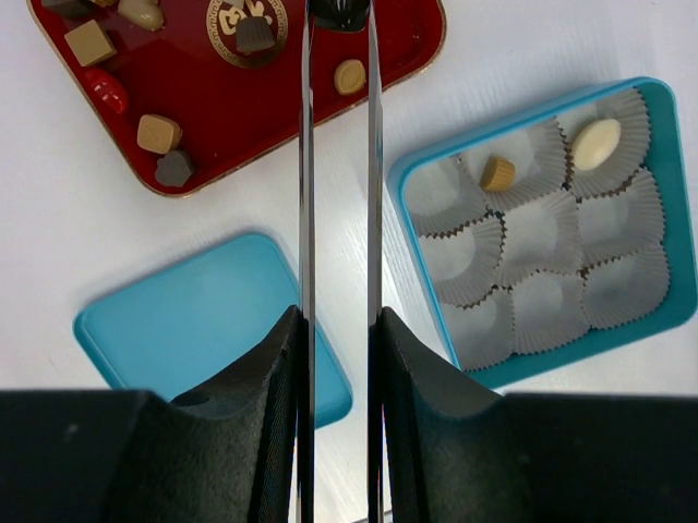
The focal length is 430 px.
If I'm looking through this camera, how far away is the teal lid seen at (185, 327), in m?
0.359
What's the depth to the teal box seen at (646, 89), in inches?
10.8
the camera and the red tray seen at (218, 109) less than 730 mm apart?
Yes.
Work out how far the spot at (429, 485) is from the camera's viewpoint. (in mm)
60
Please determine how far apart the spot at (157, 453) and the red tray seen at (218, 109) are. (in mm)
310
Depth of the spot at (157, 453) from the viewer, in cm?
3.7
